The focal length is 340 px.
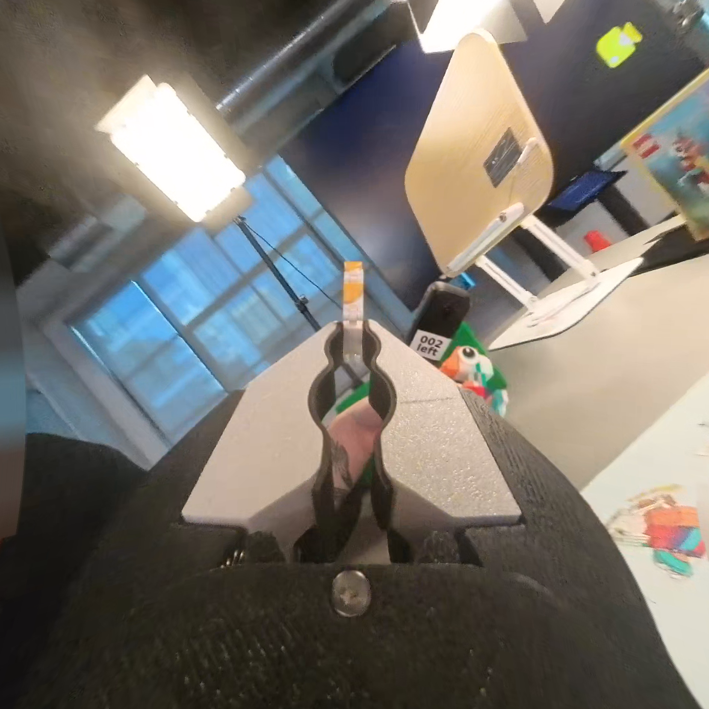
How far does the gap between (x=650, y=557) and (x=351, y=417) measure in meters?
0.26

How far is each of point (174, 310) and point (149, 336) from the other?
13.18 inches

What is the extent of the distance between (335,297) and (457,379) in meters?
2.87

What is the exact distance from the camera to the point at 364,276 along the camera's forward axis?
3.07 m

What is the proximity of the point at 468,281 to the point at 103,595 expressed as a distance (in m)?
3.12

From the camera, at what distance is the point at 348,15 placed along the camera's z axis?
234.3cm

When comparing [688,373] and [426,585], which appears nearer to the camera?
[426,585]

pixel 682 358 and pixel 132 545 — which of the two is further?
pixel 682 358

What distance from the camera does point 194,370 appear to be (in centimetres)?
313.2

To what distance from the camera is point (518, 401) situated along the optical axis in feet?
1.21

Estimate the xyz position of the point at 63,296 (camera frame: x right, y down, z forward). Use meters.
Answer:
(-2.551, -0.509, 3.022)

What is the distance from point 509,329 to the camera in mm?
665

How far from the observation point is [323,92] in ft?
9.77

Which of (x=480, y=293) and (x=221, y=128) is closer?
(x=221, y=128)

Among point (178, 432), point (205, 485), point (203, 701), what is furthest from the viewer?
point (178, 432)

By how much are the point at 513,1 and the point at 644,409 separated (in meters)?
0.69

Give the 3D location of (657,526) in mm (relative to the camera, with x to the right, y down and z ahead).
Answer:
(130, 74, 147)

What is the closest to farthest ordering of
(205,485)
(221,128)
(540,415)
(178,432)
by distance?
1. (205,485)
2. (540,415)
3. (221,128)
4. (178,432)

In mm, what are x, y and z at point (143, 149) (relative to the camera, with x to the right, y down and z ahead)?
(-553, -539, 903)

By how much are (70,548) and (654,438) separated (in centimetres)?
40.6

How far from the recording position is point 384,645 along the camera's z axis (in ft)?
0.15

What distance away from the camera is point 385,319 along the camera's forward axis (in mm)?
3060

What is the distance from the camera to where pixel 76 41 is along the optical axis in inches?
75.66
